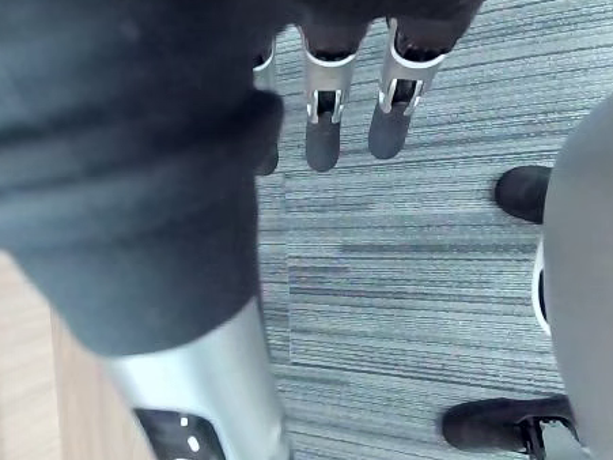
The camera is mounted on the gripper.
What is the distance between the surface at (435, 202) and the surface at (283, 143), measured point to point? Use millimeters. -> approximately 243mm
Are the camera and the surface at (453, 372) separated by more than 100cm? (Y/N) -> N
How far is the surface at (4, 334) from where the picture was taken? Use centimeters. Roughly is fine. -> approximately 66cm
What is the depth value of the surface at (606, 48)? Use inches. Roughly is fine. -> approximately 20in
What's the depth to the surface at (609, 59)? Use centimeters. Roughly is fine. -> approximately 52cm
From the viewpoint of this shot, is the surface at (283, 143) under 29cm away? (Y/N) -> N
